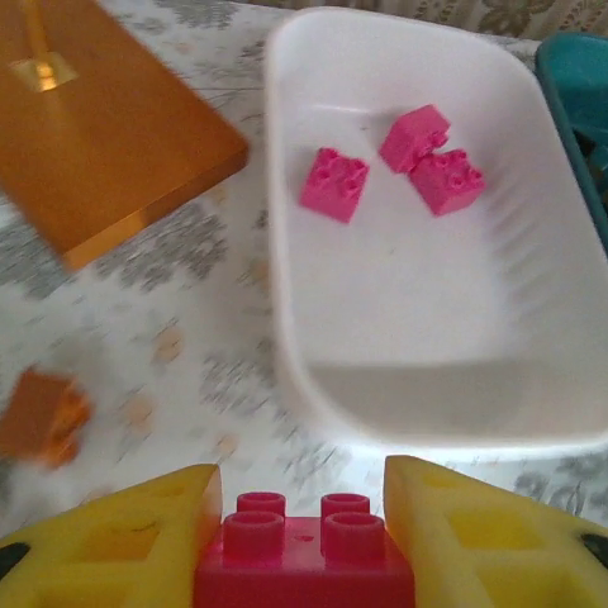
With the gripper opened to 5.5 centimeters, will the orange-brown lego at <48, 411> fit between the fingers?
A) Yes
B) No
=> A
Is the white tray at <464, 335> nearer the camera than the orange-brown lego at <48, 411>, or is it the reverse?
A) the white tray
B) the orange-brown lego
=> B
